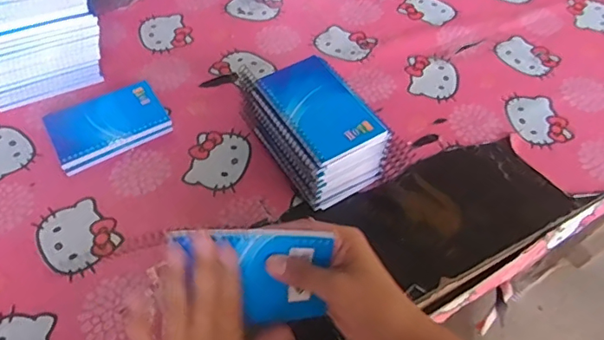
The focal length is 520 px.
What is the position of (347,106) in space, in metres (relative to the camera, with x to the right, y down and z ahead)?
(0.046, -0.068, 0.540)

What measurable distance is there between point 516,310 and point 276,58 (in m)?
1.157

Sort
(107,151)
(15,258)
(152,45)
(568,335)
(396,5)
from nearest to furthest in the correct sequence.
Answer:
(15,258)
(107,151)
(152,45)
(396,5)
(568,335)

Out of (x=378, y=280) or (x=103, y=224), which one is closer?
(x=378, y=280)

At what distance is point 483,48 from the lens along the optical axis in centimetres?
76.6

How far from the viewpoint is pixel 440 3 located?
0.826 meters

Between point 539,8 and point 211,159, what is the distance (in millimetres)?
604

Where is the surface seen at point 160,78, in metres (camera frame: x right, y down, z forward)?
(-0.190, -0.123, 0.670)

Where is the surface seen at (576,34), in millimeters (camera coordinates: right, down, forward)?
(422, -212, 810)

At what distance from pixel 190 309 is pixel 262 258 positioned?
68mm

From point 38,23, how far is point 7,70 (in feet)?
0.226

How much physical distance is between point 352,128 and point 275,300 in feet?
0.606

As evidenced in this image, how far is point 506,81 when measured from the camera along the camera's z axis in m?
0.733

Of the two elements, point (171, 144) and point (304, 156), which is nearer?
point (304, 156)

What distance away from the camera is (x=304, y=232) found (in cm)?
42.3

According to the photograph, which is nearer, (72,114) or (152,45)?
(72,114)

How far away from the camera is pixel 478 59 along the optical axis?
754mm

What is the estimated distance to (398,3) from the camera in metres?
0.825

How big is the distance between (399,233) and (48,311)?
0.357 meters

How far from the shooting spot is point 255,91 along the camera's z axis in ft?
1.839

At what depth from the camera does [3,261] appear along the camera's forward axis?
0.510 meters

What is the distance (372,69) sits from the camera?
2.344 feet

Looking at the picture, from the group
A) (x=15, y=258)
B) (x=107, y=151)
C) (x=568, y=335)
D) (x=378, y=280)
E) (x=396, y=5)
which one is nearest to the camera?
(x=378, y=280)
